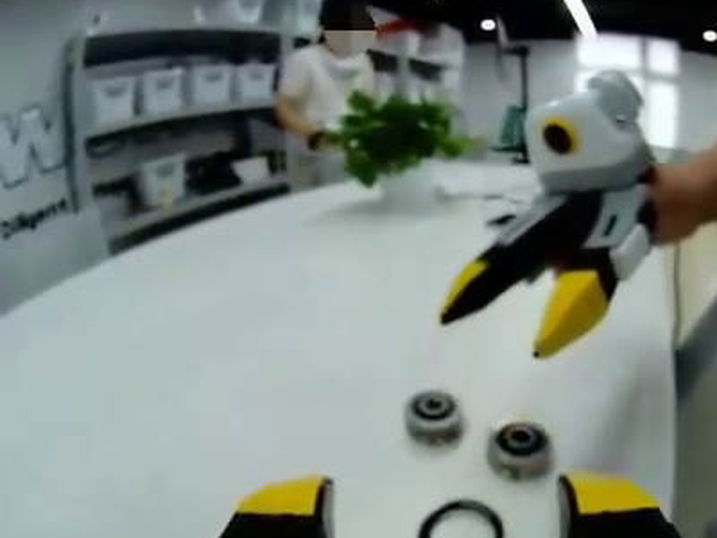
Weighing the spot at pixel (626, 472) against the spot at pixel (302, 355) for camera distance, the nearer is the spot at pixel (626, 472).
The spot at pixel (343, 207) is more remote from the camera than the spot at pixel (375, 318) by 0.650 metres.
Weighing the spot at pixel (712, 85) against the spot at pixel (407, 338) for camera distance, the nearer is the spot at pixel (407, 338).
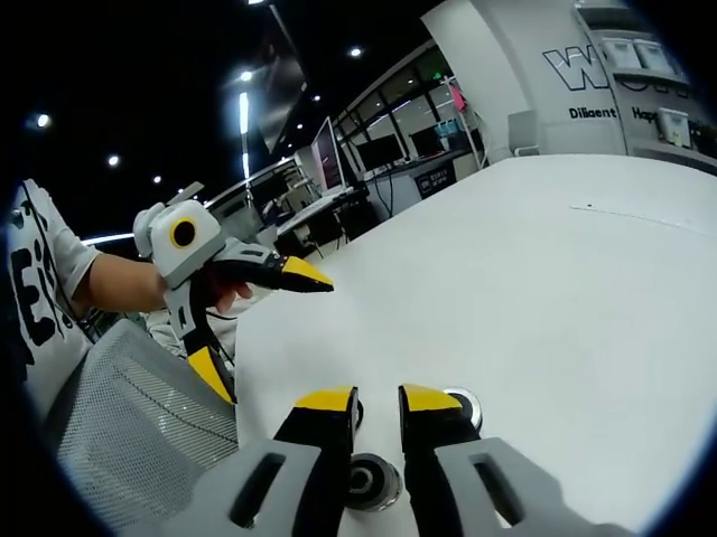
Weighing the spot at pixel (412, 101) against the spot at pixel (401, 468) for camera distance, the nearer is the spot at pixel (401, 468).
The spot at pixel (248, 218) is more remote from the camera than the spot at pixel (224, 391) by 4.480 metres.
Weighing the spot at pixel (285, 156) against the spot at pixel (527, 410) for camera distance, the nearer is the spot at pixel (527, 410).
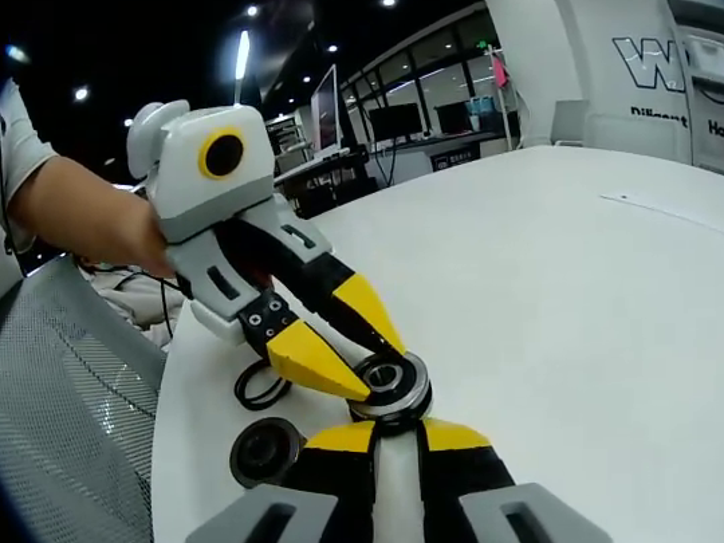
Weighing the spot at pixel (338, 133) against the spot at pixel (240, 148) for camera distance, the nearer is the spot at pixel (240, 148).
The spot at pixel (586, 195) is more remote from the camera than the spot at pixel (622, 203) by 0.053 metres.
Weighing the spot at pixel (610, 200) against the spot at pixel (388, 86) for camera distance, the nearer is the spot at pixel (610, 200).
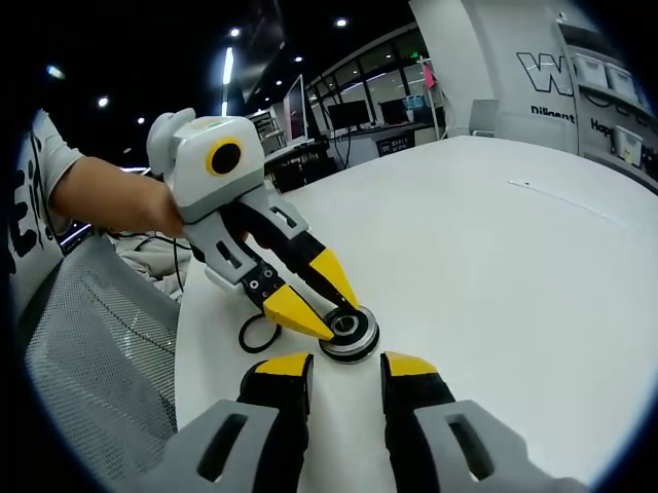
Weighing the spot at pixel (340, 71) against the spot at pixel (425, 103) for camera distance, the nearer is the spot at pixel (425, 103).
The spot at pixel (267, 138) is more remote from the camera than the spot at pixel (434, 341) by 3.638 metres.
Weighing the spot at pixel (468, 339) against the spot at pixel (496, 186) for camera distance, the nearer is the spot at pixel (468, 339).
